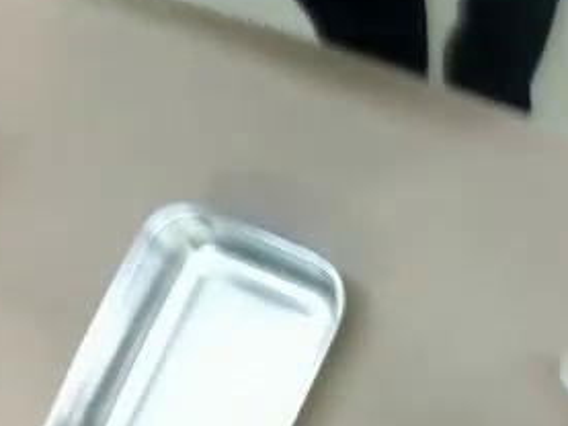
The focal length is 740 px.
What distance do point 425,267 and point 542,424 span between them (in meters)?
0.119

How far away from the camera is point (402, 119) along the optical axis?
0.478 m

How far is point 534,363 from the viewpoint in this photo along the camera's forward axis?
41.4cm

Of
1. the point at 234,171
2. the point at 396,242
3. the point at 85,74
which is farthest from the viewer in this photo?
the point at 85,74

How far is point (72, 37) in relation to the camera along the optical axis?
0.549 m

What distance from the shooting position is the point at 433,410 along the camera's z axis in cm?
41.6

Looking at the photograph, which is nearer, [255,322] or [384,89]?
[255,322]

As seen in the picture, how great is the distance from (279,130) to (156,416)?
0.665ft

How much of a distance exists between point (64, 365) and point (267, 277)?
0.147 metres

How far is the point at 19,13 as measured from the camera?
1.867ft

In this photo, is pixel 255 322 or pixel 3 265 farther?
pixel 3 265

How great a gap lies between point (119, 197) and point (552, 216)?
0.284 meters

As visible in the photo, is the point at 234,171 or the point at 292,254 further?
the point at 234,171

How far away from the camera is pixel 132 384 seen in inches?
17.71

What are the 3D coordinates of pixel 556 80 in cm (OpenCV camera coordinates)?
(54.7, -26.9, 140.7)

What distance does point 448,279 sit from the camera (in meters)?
0.439

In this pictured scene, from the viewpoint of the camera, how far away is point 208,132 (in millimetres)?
501

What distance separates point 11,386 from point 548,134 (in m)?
0.393

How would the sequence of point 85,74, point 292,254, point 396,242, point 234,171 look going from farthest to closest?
point 85,74
point 234,171
point 396,242
point 292,254

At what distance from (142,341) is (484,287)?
212 mm

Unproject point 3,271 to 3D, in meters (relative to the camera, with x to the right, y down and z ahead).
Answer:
(-0.198, 0.040, 0.496)

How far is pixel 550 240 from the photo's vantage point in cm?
43.5

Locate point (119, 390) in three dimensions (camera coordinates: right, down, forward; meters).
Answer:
(-0.103, 0.111, 0.447)
